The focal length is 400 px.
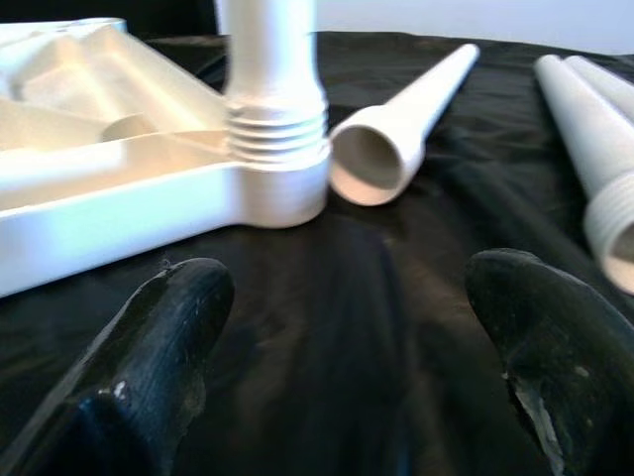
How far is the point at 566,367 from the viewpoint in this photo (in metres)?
0.065

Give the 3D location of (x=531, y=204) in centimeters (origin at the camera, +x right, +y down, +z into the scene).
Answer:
(10.5, -1.4, 19.7)

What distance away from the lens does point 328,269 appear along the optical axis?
170 millimetres

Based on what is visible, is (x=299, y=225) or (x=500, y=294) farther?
(x=299, y=225)

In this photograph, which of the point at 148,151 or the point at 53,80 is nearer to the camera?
the point at 148,151

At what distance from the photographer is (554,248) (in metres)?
0.169

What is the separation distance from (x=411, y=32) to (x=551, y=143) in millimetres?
409

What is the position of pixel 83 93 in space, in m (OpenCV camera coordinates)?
(-0.193, -0.114, 0.322)

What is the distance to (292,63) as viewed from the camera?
0.166 m

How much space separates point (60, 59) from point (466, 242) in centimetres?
42.5

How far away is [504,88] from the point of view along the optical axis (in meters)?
0.356

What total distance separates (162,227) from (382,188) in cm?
10.9

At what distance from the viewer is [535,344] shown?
0.071 metres

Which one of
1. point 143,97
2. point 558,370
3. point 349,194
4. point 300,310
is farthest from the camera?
point 143,97

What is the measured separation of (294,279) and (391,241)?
0.166ft

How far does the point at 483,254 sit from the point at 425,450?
5.7cm

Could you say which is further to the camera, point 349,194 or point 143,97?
point 143,97

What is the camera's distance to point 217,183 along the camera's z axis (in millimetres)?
184

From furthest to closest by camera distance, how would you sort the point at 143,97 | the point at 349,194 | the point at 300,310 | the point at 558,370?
1. the point at 143,97
2. the point at 349,194
3. the point at 300,310
4. the point at 558,370

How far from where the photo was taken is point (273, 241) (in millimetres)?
187

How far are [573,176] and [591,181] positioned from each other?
3.5 cm

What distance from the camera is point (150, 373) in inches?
2.40

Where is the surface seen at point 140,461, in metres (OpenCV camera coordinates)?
(-0.027, 0.034, 0.060)
